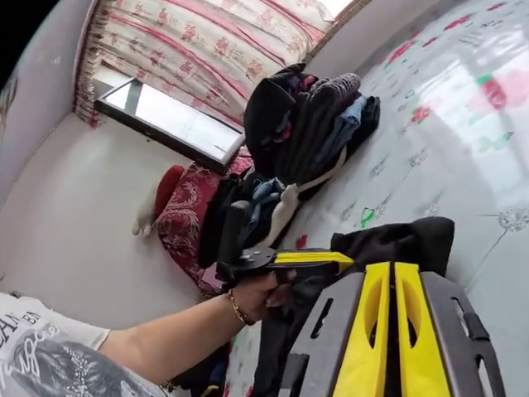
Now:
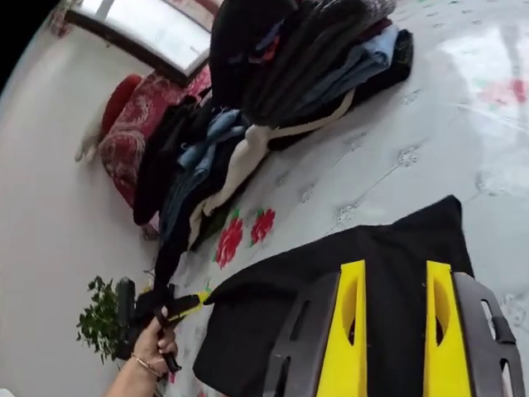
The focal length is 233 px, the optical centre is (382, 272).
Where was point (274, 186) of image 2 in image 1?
[305, 222]
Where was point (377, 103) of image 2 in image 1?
[362, 151]
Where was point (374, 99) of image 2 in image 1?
[360, 148]
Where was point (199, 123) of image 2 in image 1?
[246, 189]
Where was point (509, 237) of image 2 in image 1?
[427, 178]
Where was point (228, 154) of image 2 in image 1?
[270, 211]
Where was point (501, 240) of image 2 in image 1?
[423, 182]
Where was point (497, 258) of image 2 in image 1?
[422, 190]
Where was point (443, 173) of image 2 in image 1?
[394, 168]
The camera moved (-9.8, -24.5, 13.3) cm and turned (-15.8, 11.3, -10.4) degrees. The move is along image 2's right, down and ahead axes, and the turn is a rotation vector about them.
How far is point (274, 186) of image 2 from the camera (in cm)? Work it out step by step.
In image 1: (305, 222)
Lens distortion: too large to triangulate
Depth by eye ≈ 56.6 cm
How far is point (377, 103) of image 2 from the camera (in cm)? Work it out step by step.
In image 1: (362, 151)
Lens distortion: too large to triangulate
Depth by eye ≈ 45.4 cm
